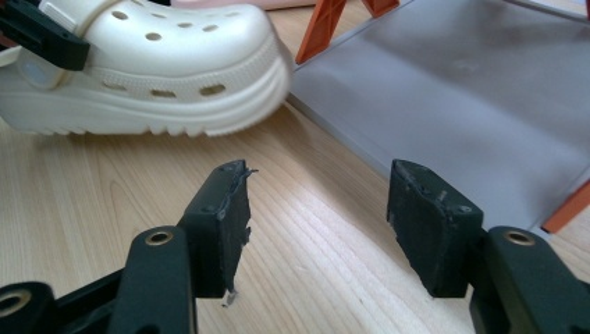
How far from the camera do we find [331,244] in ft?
0.65

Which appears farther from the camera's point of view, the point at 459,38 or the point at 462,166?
the point at 459,38

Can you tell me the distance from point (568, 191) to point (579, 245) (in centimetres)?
3.3

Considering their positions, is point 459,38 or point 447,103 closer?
point 447,103

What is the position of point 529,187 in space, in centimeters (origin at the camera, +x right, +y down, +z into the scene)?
(15.1, 1.3, 19.3)

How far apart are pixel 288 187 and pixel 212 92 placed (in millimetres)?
87

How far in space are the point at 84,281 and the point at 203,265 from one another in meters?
0.19

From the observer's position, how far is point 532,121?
22.3 cm

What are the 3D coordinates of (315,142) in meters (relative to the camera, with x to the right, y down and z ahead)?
(0.017, -0.020, 0.252)

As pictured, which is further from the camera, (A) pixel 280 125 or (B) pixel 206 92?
(A) pixel 280 125

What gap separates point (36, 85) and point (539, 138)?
0.36 metres

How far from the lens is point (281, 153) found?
25.0cm

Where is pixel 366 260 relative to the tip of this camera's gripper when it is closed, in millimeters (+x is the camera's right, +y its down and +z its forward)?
(37, 53, 78)

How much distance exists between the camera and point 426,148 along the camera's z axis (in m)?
0.22

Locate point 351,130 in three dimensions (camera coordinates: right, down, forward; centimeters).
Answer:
(4.6, -2.9, 24.2)

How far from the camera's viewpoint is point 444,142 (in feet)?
0.73

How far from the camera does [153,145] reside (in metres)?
0.28

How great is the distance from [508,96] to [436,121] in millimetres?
65

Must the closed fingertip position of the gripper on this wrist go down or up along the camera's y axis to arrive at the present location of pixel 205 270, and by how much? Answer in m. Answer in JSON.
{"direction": "down", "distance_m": 0.019}

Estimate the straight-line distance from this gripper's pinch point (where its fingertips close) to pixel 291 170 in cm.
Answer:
12.7

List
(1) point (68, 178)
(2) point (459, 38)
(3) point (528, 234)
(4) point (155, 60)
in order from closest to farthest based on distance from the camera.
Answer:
(3) point (528, 234) < (4) point (155, 60) < (1) point (68, 178) < (2) point (459, 38)

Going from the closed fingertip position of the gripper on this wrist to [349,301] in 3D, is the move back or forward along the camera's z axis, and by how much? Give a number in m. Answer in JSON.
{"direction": "forward", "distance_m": 0.065}

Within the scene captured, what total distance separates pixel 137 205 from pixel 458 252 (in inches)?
9.26

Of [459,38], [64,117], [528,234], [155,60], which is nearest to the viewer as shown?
[528,234]

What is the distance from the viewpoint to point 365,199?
0.705 feet

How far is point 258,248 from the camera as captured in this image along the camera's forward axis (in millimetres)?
205

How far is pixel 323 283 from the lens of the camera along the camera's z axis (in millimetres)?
186
